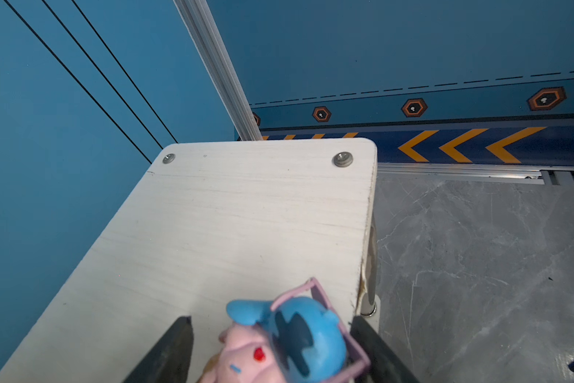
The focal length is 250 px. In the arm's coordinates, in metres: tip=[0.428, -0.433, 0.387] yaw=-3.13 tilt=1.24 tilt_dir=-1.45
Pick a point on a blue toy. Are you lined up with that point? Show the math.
Blue toy: at (312, 342)
Spot straight below the gripper: (271, 328)
Error right in the picture ≈ 0.019 m
Error up in the picture ≈ -0.010 m
Picture right, in the arm's axes = (cos(yaw), sin(yaw)) = (cos(-3.13), sin(-3.13)) = (-1.000, -0.012)
Picture up, in the arm's axes = (-sin(yaw), cos(yaw)) = (0.012, -1.000)
Move = error right × picture right + error up × picture up = 0.019 × (-1.000, -0.012) + (-0.010) × (0.012, -1.000) = (-0.019, 0.010) m
Target = tip + move = (0.428, -0.433) + (-0.019, 0.010) = (0.409, -0.423) m
Length of the move = √((-0.019)² + 0.010²) = 0.021 m
Lined up (within 0.02 m)? 0.021 ≥ 0.02, so no
